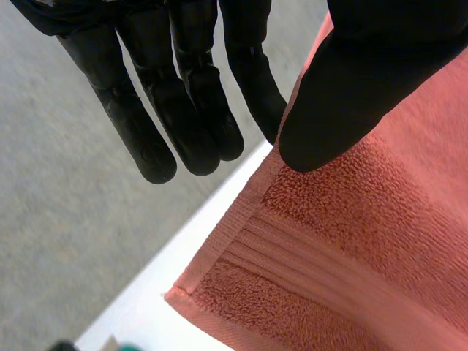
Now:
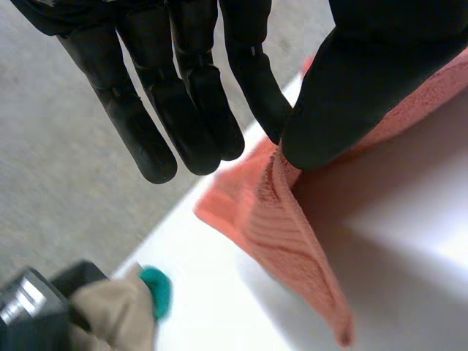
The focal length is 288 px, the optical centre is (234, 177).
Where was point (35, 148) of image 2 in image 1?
[5, 215]
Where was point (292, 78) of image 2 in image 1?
[254, 147]
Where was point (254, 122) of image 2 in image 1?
[220, 186]
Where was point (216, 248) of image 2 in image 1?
[192, 327]
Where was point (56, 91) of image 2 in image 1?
[32, 160]
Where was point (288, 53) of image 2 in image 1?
[250, 125]
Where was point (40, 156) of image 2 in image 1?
[9, 223]
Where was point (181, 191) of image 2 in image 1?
[150, 251]
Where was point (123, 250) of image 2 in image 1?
[89, 312]
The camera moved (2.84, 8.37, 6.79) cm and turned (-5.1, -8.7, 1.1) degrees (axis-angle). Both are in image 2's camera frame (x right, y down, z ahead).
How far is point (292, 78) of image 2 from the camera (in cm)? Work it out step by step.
Match in image 1: (254, 147)
Lens distortion: small
Corrected for the turn = (254, 147) rotated by (5.1, 8.7, -1.1) degrees = (299, 119)
Disparity in y = 119 − 78 = 41 px
Pixels from centre = 119 − 177 = -58 px
Depth = (focal length × move down − pixels from centre × move ahead) / disparity = (288 × 8.37 − (-58) × 6.79) / 41 = (2410.56 − (-393.82)) / 41 = 2804.38 / 41 = 68.4 cm
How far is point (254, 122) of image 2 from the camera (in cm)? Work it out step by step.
Match in image 1: (220, 186)
Lens distortion: small
Corrected for the turn = (220, 186) rotated by (5.1, 8.7, -1.1) degrees = (264, 160)
Disparity in y = 160 − 122 = 38 px
Pixels from centre = 160 − 177 = -17 px
Depth = (focal length × move down − pixels from centre × move ahead) / disparity = (288 × 8.37 − (-17) × 6.79) / 38 = (2410.56 − (-115.43)) / 38 = 2525.99 / 38 = 66.5 cm
